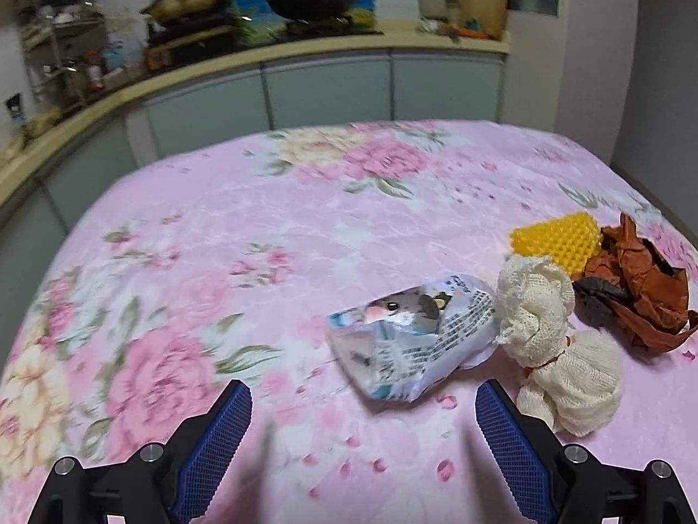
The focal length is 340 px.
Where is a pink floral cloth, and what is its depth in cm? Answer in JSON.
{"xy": [356, 521], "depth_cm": 11.2}
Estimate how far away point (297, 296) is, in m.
0.193
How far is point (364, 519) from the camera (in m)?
0.113
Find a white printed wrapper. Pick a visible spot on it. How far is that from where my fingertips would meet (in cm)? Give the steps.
Where the fingertips would meet: pixel (360, 386), depth ≈ 13.1 cm
White printed wrapper: pixel (399, 343), depth ≈ 13.5 cm
Forward = object depth - fingertip depth = 13.5 - 13.1 = 0.4 cm
Right of the fingertips ≈ 1.6 cm
Down from the fingertips ≈ -1.6 cm
Straight-line distance = √(forward² + right² + down²) = √(0.4² + 1.6² + (-1.6)²) = 2.3 cm
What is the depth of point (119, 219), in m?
0.258
